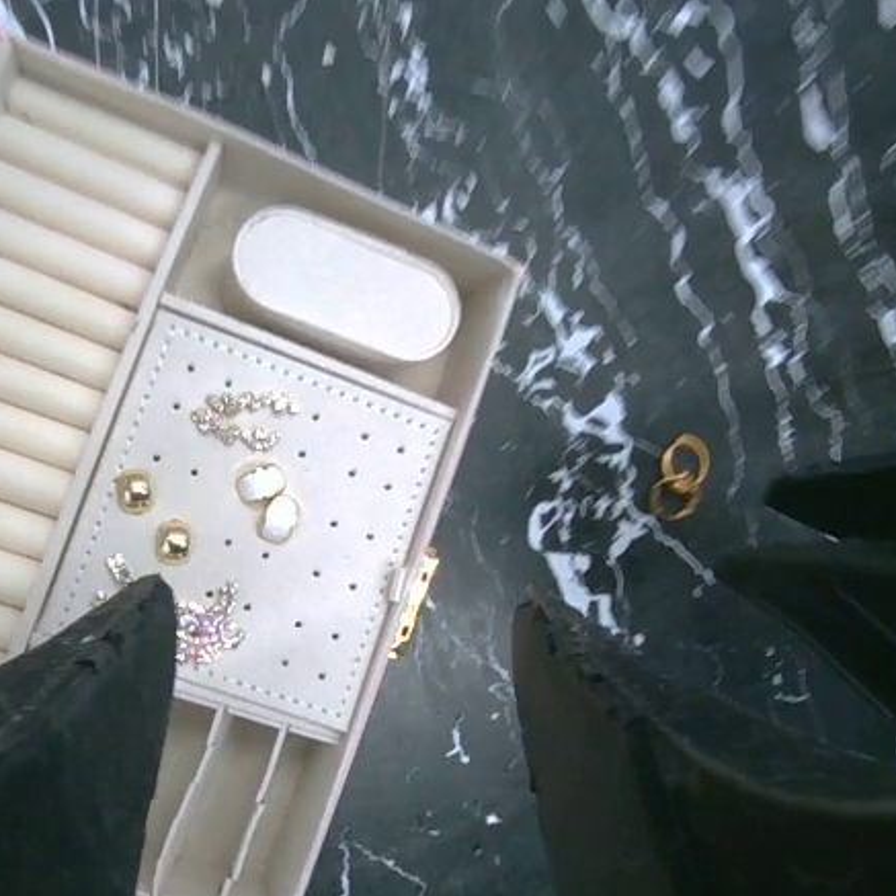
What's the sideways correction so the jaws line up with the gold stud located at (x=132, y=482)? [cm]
Left by 6.3 cm.
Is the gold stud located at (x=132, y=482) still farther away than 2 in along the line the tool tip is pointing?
Yes.
